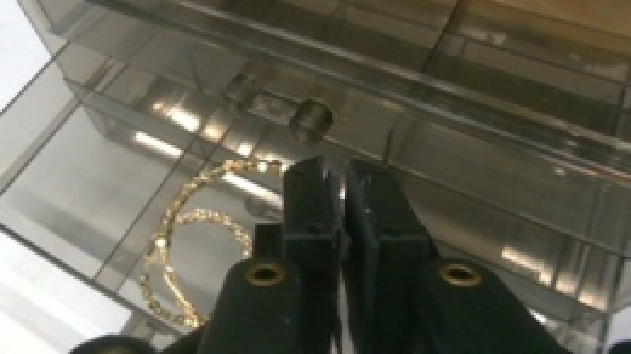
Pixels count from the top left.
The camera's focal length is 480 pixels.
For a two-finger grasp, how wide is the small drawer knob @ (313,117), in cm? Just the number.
1.3
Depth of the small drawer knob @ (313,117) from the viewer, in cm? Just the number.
14.2
